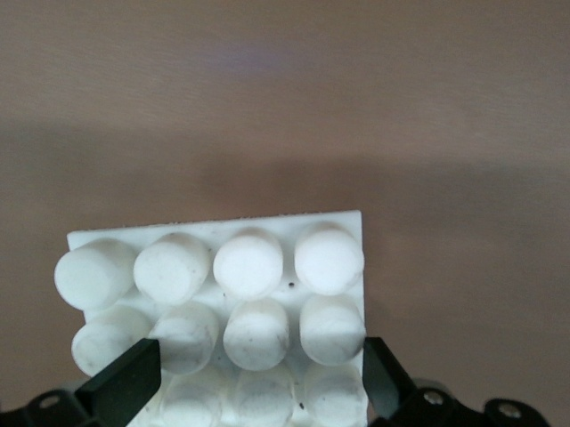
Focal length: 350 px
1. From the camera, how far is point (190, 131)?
14.4 cm or so.
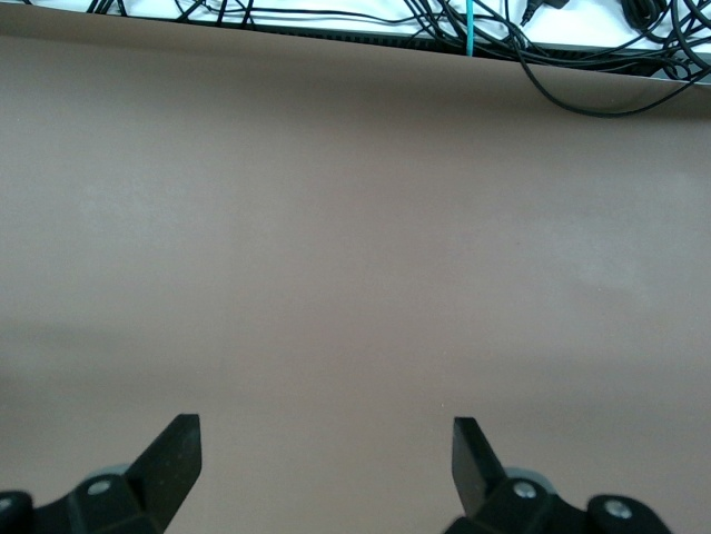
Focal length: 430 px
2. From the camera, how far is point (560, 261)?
57.7 cm or so.
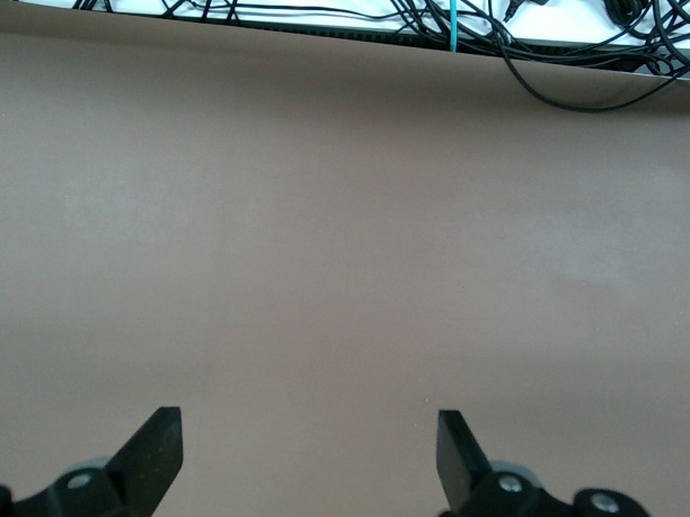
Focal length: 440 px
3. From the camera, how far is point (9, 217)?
57.1 cm or so.
